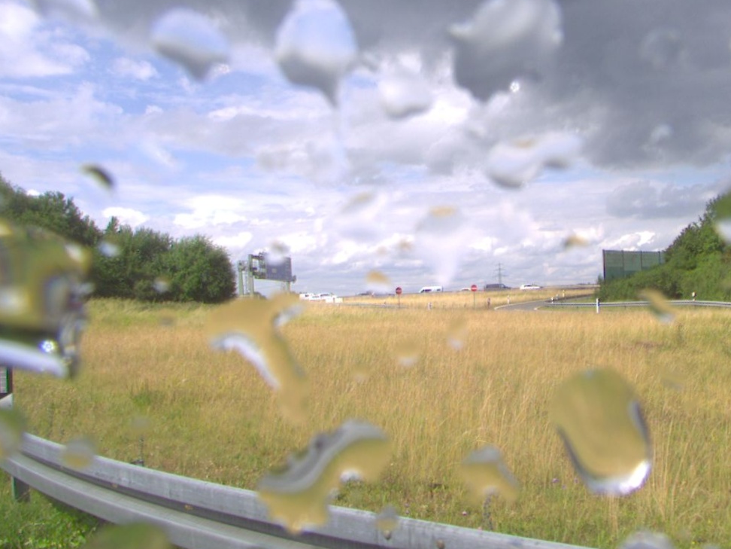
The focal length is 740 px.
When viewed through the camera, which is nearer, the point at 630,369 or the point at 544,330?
the point at 630,369

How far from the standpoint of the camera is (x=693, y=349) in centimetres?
2119

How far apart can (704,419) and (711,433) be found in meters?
1.79

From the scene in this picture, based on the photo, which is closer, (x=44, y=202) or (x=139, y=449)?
(x=139, y=449)

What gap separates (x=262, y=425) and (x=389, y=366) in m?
6.63

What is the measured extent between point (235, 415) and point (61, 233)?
2383 inches

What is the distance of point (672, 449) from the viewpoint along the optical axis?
832 cm

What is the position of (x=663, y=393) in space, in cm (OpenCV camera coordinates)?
(613, 235, 1451)

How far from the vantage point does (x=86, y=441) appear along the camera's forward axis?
326 inches

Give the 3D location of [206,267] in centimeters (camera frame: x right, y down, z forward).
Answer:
(-1554, -52, 7615)

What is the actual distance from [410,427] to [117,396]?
569 centimetres

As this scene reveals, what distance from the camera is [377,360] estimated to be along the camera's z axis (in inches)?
685

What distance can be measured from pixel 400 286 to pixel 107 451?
68.2 m

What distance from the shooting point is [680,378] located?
16.6 meters

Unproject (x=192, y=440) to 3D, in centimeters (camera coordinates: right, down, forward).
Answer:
(-194, 181, 859)

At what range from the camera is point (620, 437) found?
29.6ft

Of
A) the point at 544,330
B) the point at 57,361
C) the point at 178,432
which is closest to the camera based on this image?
the point at 178,432

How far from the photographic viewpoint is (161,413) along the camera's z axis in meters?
10.2

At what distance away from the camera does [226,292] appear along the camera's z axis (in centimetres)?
7716

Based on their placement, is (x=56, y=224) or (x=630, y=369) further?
(x=56, y=224)

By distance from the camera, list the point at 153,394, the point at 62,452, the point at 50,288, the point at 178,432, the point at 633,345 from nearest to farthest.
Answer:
the point at 62,452 → the point at 178,432 → the point at 153,394 → the point at 633,345 → the point at 50,288

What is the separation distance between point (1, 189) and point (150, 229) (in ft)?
43.5

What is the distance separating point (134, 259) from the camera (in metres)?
73.8
